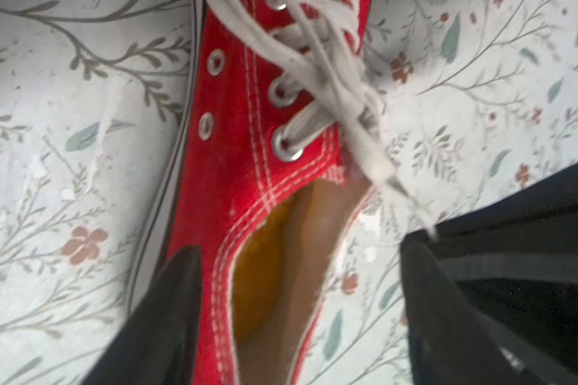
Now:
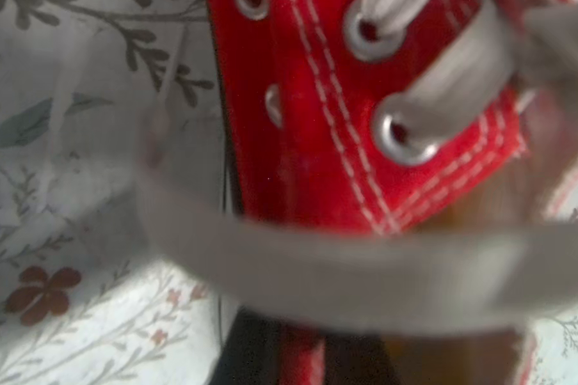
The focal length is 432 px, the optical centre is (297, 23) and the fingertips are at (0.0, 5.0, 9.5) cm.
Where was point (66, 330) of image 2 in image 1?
[96, 269]
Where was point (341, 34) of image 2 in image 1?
[266, 91]
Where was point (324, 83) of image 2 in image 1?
[252, 113]
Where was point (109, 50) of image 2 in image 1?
[134, 93]
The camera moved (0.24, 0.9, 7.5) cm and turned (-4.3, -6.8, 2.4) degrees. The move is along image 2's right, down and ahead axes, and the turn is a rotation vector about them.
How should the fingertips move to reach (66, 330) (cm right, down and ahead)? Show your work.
In image 1: (96, 269)
Lens distortion: small
Without the rotation = (96, 269) rotated by (4.3, 6.8, -2.4) degrees = (170, 225)
Disparity in y = 225 − 330 = -105 px
Pixels from centre = 225 − 23 = 202 px
Depth = (focal length × move down − pixels from centre × move ahead) / disparity = (432 × 0.9 − 202 × 7.5) / (-105) = (388.8 − 1515) / (-105) = -1126.2 / (-105) = 10.7 cm
Right of the camera ≈ -5.7 cm
Down from the camera ≈ 7.1 cm
Offset = (right, down, depth) − fingertips = (-5.7, 7.1, 10.7) − (0.0, 5.0, 9.5) = (-5.7, 2.1, 1.2) cm
Would the fingertips close on that exact spot? no
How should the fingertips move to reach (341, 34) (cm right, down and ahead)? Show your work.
In image 1: (266, 91)
Lens distortion: small, but non-square pixels can throw off triangulation
Estimated depth ≈ 7.9 cm
Right of the camera = (x − centre x) × depth / focal length = (341 − 297) × 7.9 / 432 = 0.8 cm
Down from the camera = (y − centre y) × depth / focal length = (34 − 23) × 7.9 / 432 = 0.2 cm
Offset = (right, down, depth) − fingertips = (0.8, 0.2, 7.9) − (0.0, 5.0, 9.5) = (0.8, -4.8, -1.6) cm
Would the fingertips close on that exact spot? no
